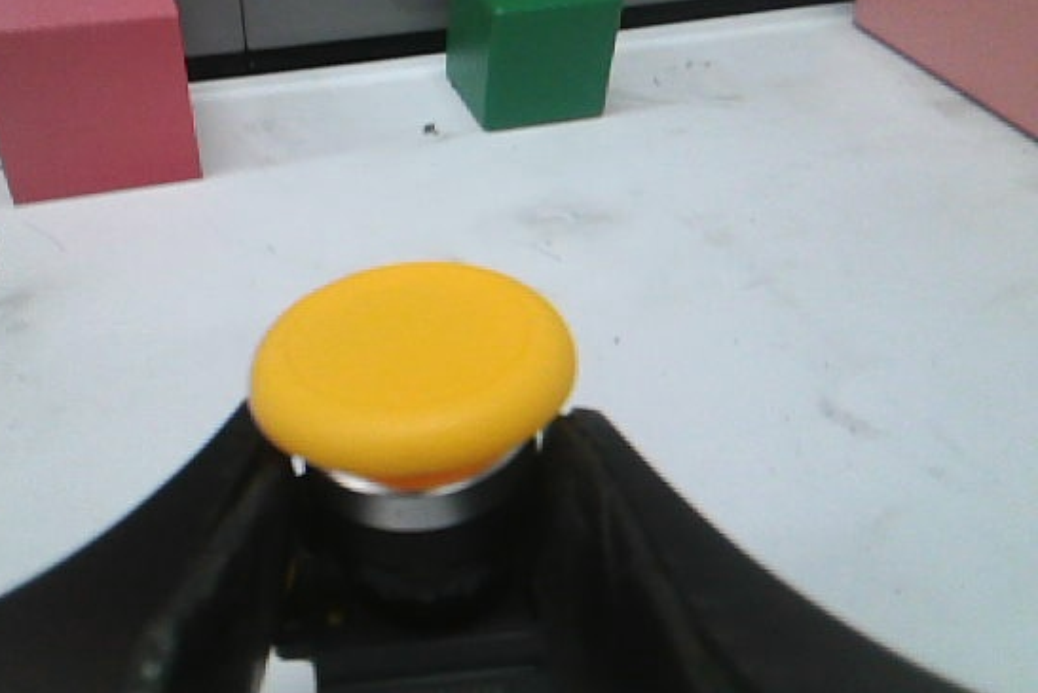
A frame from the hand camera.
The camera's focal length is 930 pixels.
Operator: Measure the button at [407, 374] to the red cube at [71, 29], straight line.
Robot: Best guess: 0.208 m.
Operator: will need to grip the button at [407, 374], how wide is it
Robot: Somewhere near 0.036 m.
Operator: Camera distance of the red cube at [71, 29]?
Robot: It's roughly 0.268 m from the lens.
